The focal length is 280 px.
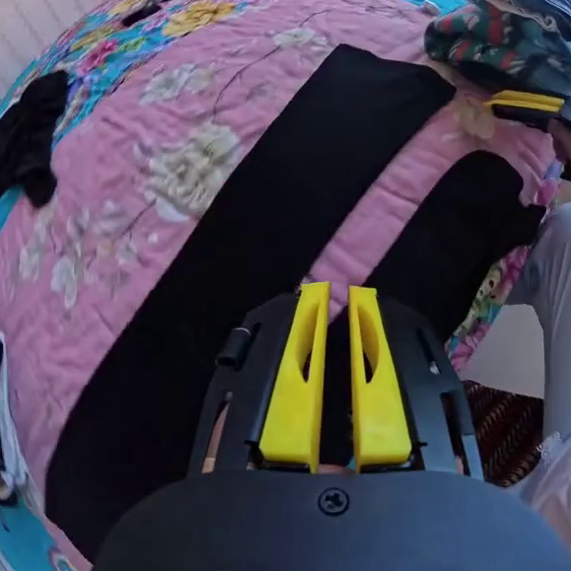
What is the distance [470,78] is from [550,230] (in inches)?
13.41

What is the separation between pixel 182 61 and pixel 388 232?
0.586 meters

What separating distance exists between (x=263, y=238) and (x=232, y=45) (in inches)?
19.17

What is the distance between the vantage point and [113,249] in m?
0.407

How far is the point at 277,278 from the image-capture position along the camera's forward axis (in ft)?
1.137

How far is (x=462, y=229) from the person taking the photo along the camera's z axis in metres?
0.326

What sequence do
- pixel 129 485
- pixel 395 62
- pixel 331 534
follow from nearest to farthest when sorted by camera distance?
pixel 331 534 → pixel 129 485 → pixel 395 62

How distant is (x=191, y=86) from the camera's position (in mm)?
457

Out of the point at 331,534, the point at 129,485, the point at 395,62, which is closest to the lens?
the point at 331,534

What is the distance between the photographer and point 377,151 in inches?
14.27

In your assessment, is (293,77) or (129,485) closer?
(129,485)

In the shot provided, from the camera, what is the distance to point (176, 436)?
1.065 ft

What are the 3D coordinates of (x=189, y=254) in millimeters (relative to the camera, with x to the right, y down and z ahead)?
(-133, -41, 376)

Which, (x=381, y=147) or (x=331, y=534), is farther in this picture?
(x=381, y=147)

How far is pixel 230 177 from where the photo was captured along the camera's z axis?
39.3 cm

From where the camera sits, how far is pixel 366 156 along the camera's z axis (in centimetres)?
36.3

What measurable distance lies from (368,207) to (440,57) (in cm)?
40.6

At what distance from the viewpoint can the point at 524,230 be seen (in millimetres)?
324

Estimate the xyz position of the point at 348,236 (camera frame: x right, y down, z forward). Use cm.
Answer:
(8.0, -6.4, 34.7)

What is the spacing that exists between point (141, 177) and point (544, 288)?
0.706m

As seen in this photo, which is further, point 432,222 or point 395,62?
point 395,62

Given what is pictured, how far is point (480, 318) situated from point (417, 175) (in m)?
0.235

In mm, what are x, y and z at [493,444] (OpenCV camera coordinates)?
(403, 331, 400)
